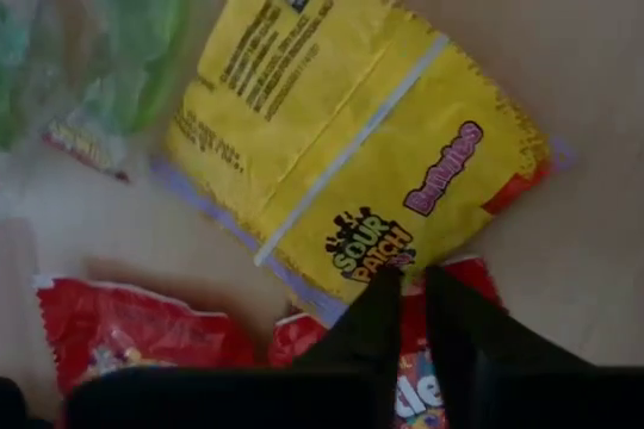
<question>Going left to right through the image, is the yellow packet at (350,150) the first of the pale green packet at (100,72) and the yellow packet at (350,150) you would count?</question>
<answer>No</answer>
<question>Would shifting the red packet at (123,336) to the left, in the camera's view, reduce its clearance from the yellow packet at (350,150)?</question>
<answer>No</answer>
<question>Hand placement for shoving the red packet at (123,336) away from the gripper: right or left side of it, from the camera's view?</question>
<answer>Right</answer>
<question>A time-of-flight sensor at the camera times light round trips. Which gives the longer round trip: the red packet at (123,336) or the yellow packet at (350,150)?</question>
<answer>The red packet</answer>
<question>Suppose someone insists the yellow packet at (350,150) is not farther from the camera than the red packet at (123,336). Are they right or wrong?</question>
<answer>Right</answer>
